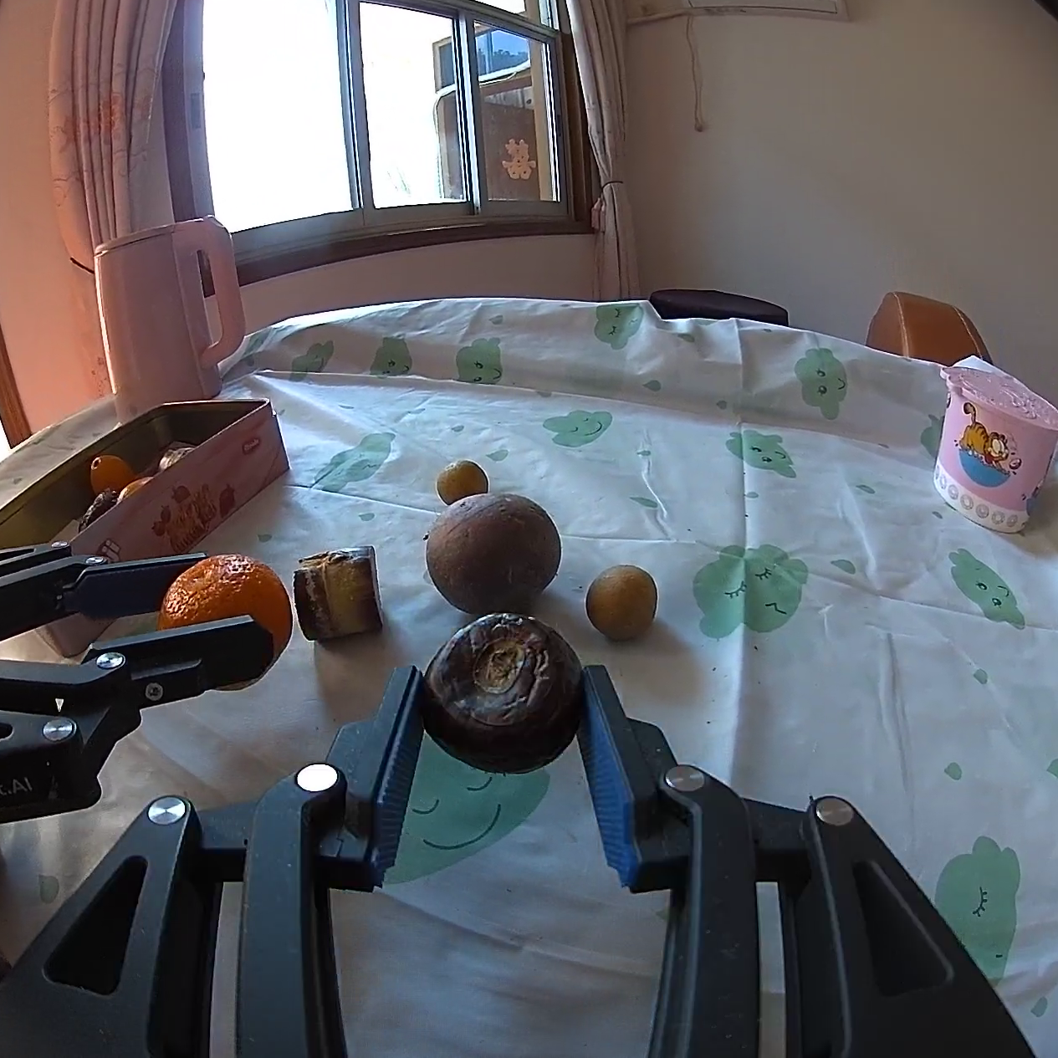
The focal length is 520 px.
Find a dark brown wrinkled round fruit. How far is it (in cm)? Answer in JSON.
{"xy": [503, 699], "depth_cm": 10.5}
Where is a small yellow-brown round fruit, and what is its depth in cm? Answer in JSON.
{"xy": [621, 603], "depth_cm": 17.3}
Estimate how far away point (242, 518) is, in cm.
27.4
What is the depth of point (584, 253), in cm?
205.9
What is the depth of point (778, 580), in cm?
19.5
